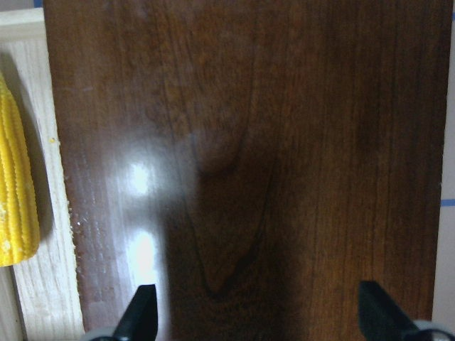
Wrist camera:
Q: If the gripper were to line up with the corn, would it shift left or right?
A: Left
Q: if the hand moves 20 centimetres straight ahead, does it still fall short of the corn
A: No
